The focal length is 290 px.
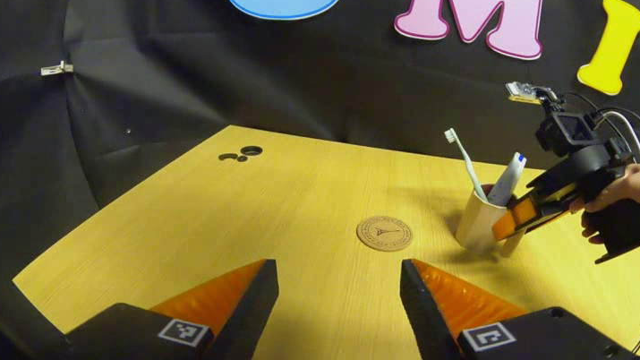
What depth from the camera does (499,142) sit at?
2.223 feet

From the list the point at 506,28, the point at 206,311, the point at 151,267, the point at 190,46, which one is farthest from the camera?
the point at 190,46

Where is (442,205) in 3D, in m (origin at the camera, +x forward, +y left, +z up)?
(0.554, -0.251, -0.067)

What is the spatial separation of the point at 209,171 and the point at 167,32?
451mm

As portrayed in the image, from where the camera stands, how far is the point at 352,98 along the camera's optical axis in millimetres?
679

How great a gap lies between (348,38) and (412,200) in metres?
0.431

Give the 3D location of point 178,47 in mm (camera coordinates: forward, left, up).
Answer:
(626, 394, 384)

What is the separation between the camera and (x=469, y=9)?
18.05 inches

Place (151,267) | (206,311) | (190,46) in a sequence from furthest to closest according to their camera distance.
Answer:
(190,46) → (151,267) → (206,311)

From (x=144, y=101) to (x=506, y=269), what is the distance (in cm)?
95.8

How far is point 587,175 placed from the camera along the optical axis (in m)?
0.206

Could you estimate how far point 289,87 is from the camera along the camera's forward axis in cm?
69.2

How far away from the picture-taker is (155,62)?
0.645 m

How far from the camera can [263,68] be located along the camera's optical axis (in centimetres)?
66.7

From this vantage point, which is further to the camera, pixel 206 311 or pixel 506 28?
pixel 506 28

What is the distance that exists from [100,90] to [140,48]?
0.179 meters

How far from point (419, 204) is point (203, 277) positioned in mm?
422

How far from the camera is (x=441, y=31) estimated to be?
511 millimetres

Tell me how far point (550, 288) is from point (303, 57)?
0.744 meters

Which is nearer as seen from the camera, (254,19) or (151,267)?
(151,267)

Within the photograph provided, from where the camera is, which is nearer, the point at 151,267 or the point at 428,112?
the point at 151,267

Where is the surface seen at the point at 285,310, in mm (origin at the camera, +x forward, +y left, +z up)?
(323, 46, -186)

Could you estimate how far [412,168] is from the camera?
694 mm
